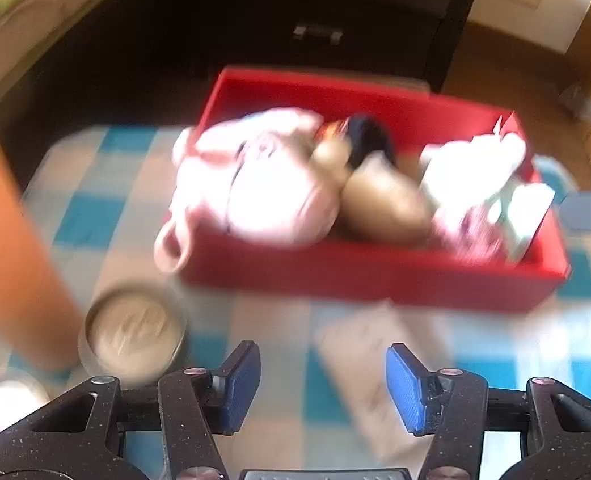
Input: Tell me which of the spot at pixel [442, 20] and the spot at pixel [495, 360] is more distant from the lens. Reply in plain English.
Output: In terms of distance to the camera, between the spot at pixel [442, 20] and the spot at pixel [495, 360] the larger belongs to the spot at pixel [442, 20].
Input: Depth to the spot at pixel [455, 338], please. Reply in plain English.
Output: The z-distance from the camera to the spot at pixel [455, 338] is 30 centimeters.
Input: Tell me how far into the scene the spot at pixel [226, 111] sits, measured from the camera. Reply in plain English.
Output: From where the picture was taken, the spot at pixel [226, 111] is about 36 centimeters away.
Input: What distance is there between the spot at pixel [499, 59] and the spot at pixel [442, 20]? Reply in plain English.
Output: Taking depth into account, the spot at pixel [499, 59] and the spot at pixel [442, 20] are 54 centimeters apart.
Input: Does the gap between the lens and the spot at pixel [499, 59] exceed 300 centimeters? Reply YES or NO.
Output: NO
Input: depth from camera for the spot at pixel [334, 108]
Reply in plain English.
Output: Along the camera's viewing axis, the spot at pixel [334, 108] is 38 centimeters out.
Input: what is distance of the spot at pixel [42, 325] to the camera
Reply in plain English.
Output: The estimated depth of the spot at pixel [42, 325] from the camera is 21 centimeters.
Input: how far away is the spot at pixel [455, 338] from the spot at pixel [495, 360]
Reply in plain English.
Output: distance from the spot at pixel [495, 360] to the spot at pixel [455, 338] is roughly 4 centimeters
